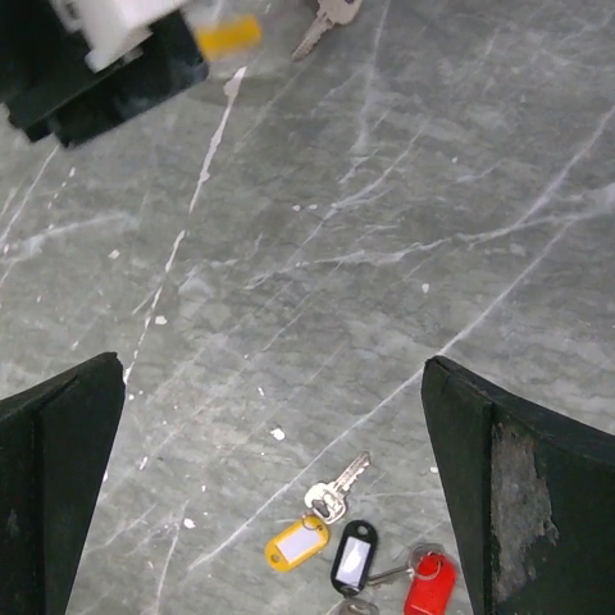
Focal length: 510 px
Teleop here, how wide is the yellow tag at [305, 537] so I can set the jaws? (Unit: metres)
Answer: 0.021 m.
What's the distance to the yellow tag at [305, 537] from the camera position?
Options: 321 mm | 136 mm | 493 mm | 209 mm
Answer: 321 mm
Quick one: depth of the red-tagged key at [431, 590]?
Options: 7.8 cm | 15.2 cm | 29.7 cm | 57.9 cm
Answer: 29.7 cm
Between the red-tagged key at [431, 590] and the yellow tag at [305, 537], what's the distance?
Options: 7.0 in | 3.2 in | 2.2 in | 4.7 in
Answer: 3.2 in
